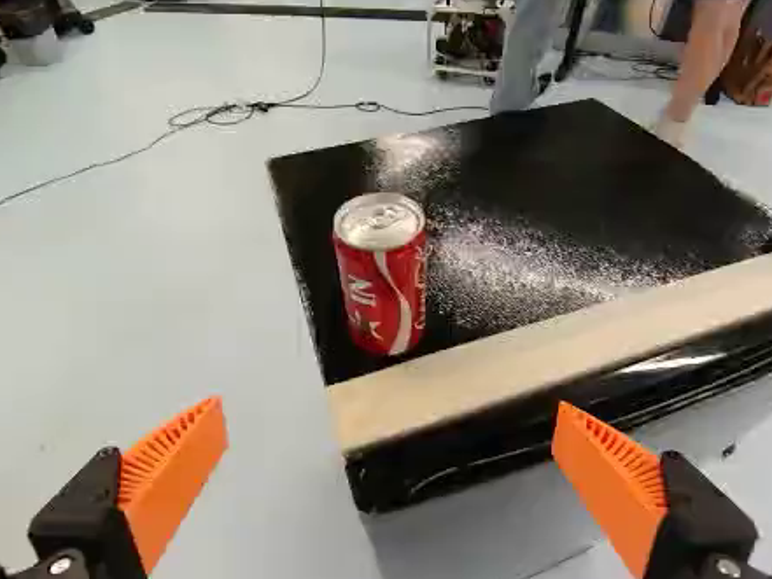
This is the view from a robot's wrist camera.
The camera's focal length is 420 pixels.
Side to side, the width of the red can at column 380, row 275 is about 5.5cm.
The longest measurement of the red can at column 380, row 275 is around 11.4cm.
Of the pale strip at column 587, row 352 and the red can at column 380, row 275, the camera is farther from the pale strip.
